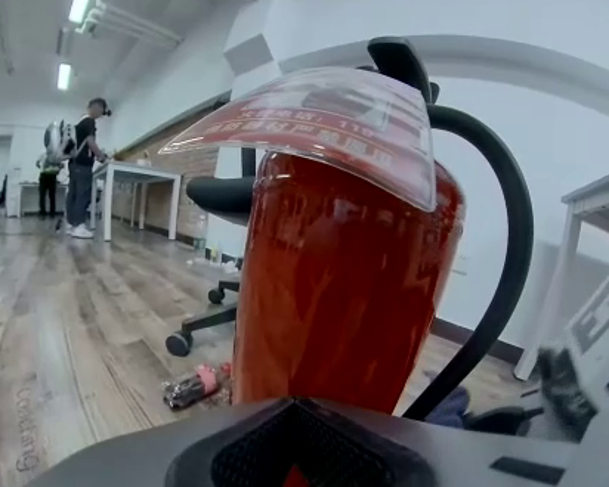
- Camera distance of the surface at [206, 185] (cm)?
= 51.0
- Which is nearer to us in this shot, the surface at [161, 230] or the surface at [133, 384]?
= surface at [133, 384]
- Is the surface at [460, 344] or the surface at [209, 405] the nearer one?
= surface at [209, 405]
